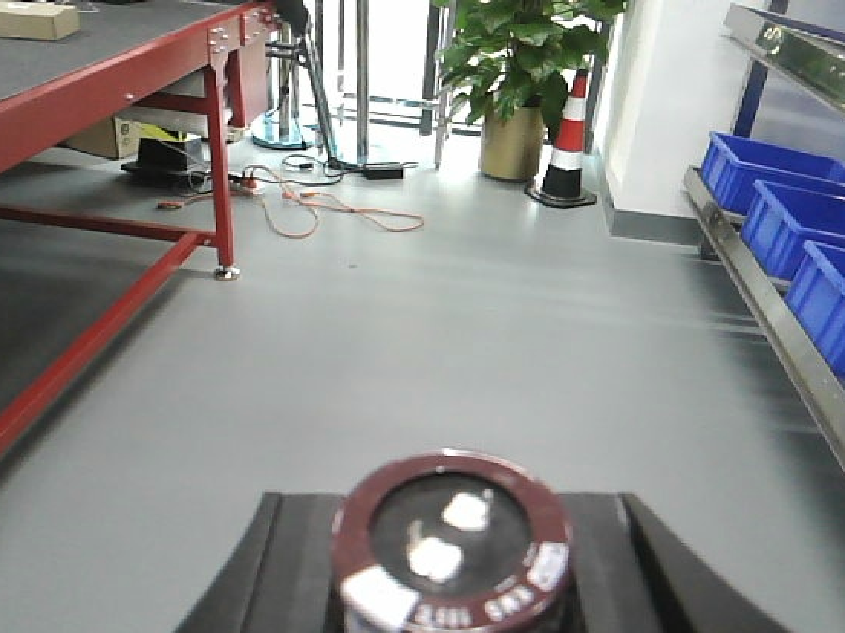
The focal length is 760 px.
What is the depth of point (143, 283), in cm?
206.0
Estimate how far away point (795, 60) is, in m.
1.98
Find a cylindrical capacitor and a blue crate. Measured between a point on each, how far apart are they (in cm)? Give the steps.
Cylindrical capacitor: at (453, 542), depth ≈ 9.3 cm
Blue crate: at (735, 161), depth ≈ 226.2 cm
Difference in the image plane ≈ 102.1 cm
Depth difference = 226.2 - 9.3 = 216.9 cm
Total distance = √(difference in the image plane² + depth difference²) = √(102.1² + 216.9²) = 239.7 cm
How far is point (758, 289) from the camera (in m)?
1.94
